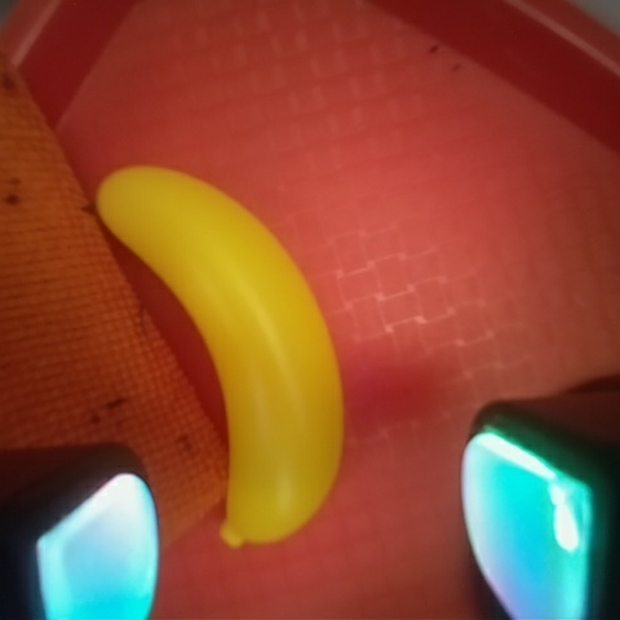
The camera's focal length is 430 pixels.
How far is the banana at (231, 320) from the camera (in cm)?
9.2
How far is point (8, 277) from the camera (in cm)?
7.8
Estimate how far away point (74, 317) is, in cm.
8.3
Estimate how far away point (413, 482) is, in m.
0.103
